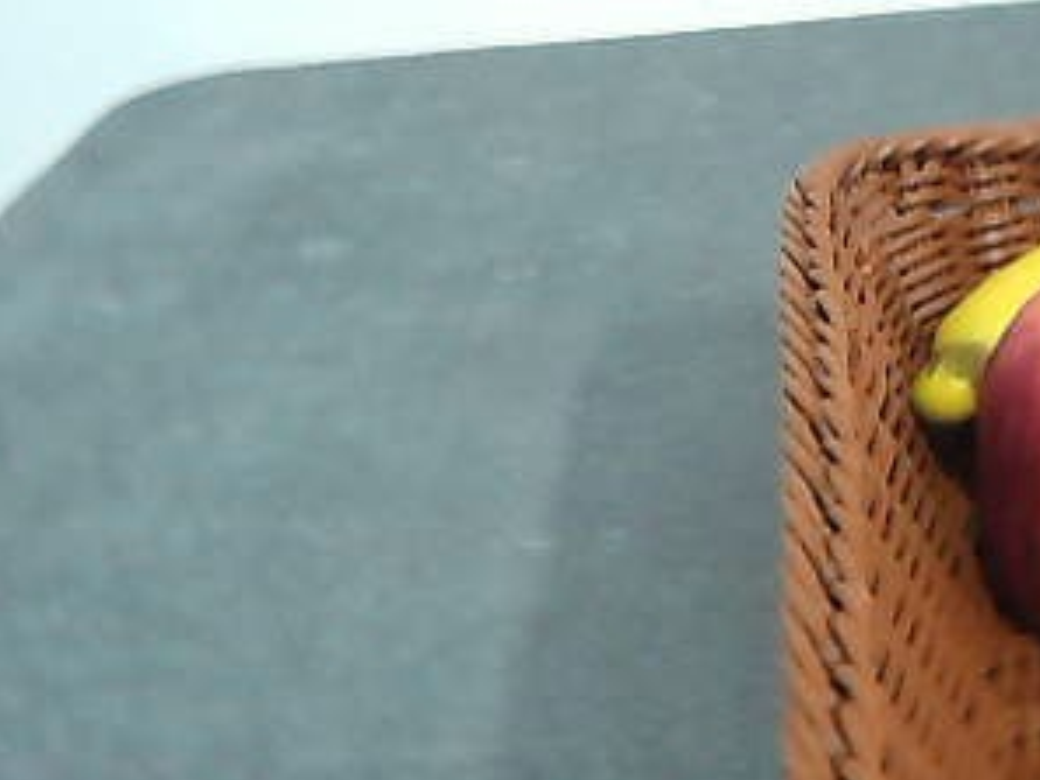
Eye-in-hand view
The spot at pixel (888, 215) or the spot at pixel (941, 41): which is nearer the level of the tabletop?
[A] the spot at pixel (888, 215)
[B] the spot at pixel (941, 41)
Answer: [B]
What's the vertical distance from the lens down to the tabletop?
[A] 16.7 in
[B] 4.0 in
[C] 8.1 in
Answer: [C]
